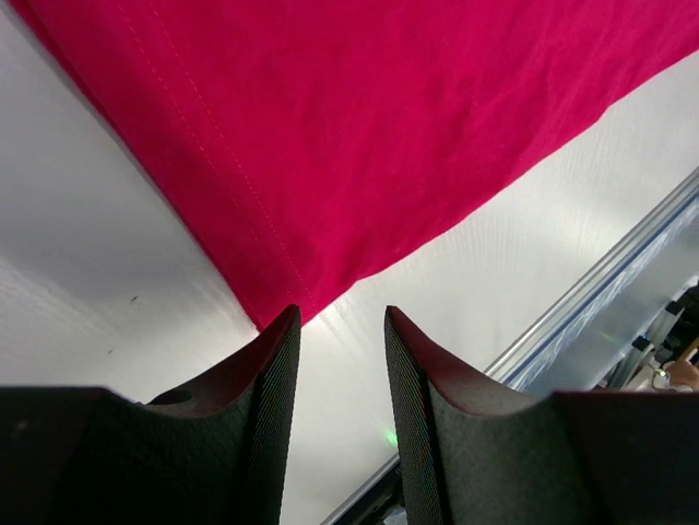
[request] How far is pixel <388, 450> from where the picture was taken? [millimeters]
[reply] 347mm
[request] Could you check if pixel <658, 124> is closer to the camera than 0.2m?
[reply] no
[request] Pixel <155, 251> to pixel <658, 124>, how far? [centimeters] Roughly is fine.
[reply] 36cm
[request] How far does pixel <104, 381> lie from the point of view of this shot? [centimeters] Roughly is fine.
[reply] 14cm
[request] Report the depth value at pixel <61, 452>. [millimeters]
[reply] 32mm
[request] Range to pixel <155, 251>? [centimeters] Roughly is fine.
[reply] 13cm
